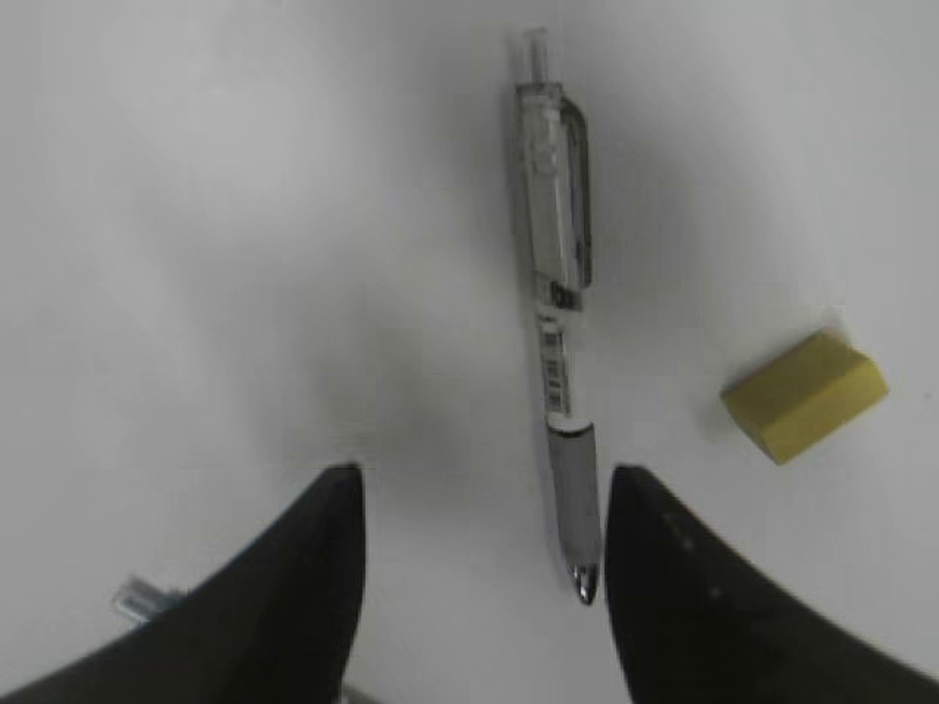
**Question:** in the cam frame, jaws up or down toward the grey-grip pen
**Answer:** up

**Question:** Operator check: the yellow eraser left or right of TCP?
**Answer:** right

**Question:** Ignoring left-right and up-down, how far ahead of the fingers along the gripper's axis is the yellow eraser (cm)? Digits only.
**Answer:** 6.4

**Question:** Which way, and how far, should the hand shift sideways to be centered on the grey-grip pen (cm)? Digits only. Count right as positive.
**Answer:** +1.9

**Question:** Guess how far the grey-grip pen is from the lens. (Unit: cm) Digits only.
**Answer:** 17.6

